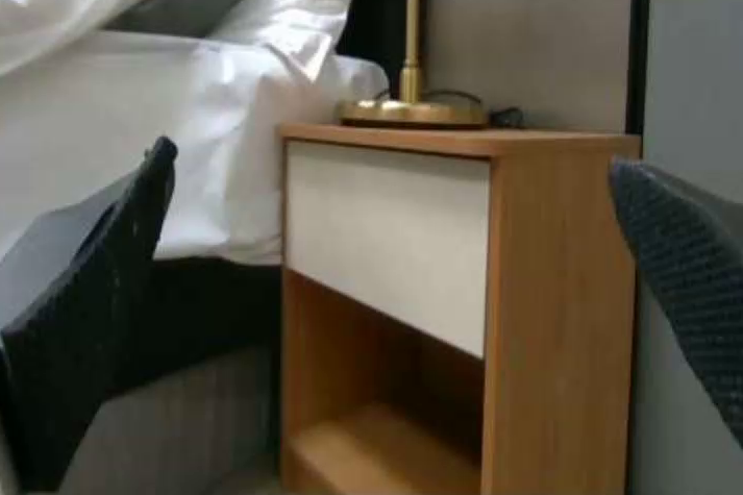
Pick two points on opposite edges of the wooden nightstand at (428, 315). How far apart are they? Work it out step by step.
Actual size ≈ 47.3 cm
Edge pixels: (283, 311), (631, 321)
Size in the image = √((631 - 283)² + (321 - 311)²) = 348 px
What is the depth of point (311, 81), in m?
0.747
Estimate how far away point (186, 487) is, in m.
0.726
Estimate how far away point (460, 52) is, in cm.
88.3
